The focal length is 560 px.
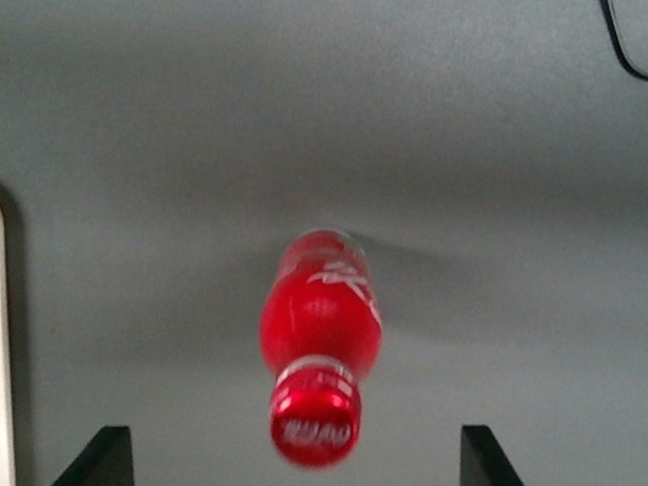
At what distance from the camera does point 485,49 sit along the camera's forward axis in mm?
312

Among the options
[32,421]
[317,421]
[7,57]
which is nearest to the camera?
[317,421]

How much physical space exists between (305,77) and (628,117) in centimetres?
18.7

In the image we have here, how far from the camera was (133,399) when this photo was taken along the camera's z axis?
0.354 metres

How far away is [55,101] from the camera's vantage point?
320 mm

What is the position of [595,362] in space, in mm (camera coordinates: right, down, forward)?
(169, 75, 346)

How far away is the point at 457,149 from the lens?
0.323 meters

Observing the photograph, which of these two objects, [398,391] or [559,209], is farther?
[398,391]

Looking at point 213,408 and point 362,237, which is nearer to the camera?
point 362,237

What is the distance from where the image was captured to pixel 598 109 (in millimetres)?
318

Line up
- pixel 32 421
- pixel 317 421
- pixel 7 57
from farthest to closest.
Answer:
pixel 32 421 → pixel 7 57 → pixel 317 421

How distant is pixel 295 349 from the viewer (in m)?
0.204

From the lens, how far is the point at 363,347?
8.52 inches

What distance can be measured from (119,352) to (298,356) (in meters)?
0.191

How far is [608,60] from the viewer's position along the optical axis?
313 millimetres

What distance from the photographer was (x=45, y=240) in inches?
13.19

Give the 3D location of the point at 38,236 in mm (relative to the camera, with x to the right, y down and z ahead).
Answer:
(-172, -4, 335)

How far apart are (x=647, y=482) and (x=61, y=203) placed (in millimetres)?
411

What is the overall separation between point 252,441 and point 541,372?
0.189m

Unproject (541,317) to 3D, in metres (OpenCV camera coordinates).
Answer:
(0.134, 0.046, 0.341)

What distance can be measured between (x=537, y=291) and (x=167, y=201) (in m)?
0.229

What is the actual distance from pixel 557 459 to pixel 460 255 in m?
0.152
